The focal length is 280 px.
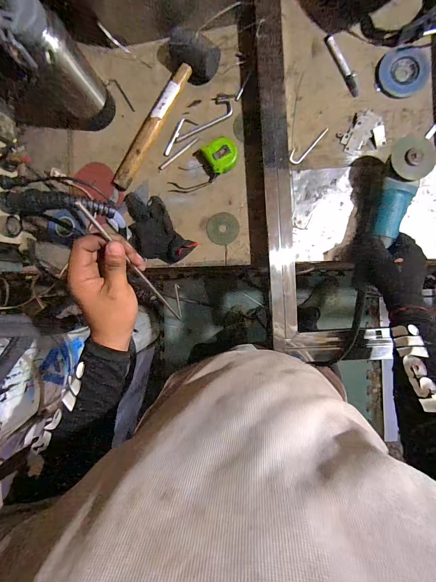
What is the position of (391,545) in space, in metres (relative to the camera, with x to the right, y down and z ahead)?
(0.097, 0.142, 0.159)

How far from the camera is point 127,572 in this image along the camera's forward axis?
5.85 inches

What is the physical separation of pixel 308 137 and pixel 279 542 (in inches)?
25.25

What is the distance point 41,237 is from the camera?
0.662m

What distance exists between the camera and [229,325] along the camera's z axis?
137.0 centimetres

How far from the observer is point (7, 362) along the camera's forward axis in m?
0.500

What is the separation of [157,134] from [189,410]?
0.546 metres

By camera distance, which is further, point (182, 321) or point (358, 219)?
point (182, 321)

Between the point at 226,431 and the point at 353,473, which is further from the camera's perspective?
the point at 226,431

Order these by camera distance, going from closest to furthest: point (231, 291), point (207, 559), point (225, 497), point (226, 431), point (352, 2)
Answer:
point (207, 559)
point (225, 497)
point (226, 431)
point (352, 2)
point (231, 291)

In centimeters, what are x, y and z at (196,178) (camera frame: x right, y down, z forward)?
(-4.7, -24.5, 62.0)

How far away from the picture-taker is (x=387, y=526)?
0.168 meters

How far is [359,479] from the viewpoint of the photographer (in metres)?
0.194

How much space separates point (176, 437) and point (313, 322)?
1161 millimetres

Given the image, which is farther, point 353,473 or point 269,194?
point 269,194

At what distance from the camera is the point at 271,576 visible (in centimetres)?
14.3

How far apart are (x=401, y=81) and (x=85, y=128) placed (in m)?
0.643

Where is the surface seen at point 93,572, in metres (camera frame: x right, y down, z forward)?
(-0.065, 0.147, 0.149)

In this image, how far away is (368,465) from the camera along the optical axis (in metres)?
0.207

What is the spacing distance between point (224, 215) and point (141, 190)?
18.7 cm

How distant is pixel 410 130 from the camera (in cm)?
56.1

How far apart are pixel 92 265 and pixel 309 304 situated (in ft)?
3.673

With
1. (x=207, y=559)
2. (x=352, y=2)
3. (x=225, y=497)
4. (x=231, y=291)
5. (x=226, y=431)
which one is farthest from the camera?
(x=231, y=291)
